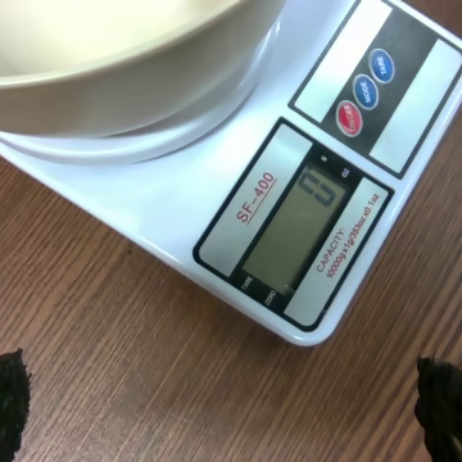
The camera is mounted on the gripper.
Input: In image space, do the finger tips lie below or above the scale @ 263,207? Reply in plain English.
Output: The finger tips appear below the scale @ 263,207 in the picture.
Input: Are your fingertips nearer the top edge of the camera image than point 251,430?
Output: Yes.
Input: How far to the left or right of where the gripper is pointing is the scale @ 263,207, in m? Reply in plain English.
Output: Relative to the jaws, the side-to-side position of the scale @ 263,207 is 0.013 m right.
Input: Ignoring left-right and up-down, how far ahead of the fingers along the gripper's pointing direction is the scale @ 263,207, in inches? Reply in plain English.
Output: The approach-axis offset between the TCP and the scale @ 263,207 is 3.2 in.
